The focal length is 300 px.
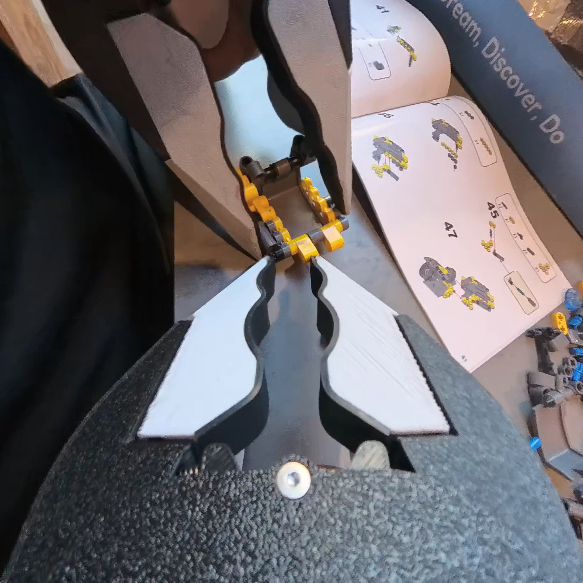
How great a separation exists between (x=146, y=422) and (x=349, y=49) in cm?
14.8

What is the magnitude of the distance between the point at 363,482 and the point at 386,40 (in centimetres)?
27.3

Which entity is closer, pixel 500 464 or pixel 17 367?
pixel 500 464

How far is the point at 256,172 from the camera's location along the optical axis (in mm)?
141

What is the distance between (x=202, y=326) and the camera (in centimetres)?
9.3

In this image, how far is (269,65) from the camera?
120 mm

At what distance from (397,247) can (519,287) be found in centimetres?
9.6

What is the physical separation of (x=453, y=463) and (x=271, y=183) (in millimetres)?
145

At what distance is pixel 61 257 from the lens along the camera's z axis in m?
0.12

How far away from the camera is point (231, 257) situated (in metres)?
0.16

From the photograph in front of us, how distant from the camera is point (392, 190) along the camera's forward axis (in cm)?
18.6

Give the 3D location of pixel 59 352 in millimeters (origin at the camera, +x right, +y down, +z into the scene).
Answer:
(-91, 24, 117)

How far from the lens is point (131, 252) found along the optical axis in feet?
0.50

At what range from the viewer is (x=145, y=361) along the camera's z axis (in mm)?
81

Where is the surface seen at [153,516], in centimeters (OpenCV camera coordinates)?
(-2.2, 3.5, 4.8)

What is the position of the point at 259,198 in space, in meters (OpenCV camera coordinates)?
(-0.017, -0.050, 0.161)

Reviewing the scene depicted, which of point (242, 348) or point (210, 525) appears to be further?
point (242, 348)

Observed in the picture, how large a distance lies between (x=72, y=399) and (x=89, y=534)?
0.10 m

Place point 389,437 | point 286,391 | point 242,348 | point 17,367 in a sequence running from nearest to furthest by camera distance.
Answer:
point 389,437 < point 242,348 < point 17,367 < point 286,391

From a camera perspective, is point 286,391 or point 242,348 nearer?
point 242,348

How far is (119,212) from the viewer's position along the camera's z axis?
0.497 feet

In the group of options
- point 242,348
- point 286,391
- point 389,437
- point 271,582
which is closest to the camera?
point 271,582

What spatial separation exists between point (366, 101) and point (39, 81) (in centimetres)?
18.7
